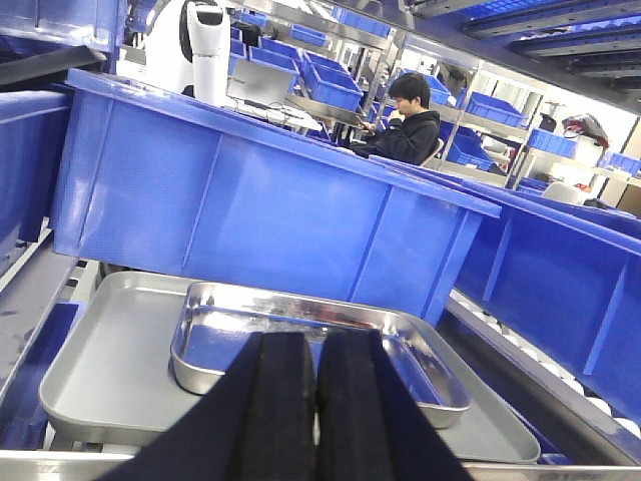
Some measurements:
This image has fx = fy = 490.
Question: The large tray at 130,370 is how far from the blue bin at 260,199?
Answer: Around 9 inches

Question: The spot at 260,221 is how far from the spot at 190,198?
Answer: Around 3 inches

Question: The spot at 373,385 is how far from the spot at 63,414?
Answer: Around 11 inches

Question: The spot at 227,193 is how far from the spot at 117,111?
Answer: Around 5 inches

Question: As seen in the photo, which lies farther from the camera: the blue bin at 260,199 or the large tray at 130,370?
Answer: The blue bin

